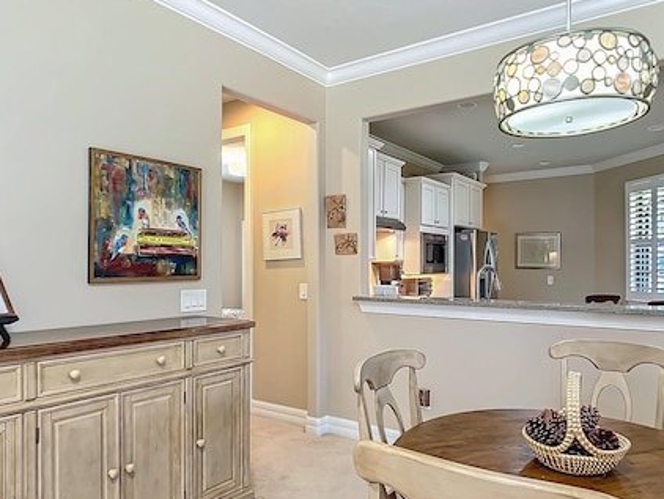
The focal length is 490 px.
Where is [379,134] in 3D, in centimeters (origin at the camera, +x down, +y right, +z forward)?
(-124, 53, 532)

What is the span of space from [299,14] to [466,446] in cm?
265

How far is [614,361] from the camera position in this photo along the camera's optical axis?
2108mm

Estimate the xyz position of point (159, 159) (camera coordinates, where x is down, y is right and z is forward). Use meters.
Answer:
(-0.49, -0.94, 2.75)

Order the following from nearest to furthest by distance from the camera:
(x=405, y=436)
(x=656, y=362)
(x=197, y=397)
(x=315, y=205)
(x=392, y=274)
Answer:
(x=405, y=436)
(x=656, y=362)
(x=197, y=397)
(x=315, y=205)
(x=392, y=274)

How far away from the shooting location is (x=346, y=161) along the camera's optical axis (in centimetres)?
386

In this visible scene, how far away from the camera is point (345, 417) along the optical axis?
3.83m

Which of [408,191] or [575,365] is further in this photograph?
[408,191]

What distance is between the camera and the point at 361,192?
12.4ft

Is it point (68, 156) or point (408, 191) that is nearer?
point (68, 156)

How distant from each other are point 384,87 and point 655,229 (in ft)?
13.5

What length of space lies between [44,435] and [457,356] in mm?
2441

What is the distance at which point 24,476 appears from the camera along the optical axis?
1749 mm

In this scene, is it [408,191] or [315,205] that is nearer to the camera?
[315,205]

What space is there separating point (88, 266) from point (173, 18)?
4.89ft

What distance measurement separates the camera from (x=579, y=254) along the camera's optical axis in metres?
6.78

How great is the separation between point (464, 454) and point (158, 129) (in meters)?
2.28

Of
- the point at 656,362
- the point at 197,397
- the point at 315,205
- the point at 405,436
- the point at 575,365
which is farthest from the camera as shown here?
the point at 315,205

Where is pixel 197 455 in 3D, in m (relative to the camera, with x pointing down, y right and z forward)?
(1.00, -0.65, 2.35)

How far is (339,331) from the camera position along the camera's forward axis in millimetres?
3875

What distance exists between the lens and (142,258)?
2636 mm

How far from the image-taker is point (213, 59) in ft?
10.1

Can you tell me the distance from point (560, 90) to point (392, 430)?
2794mm
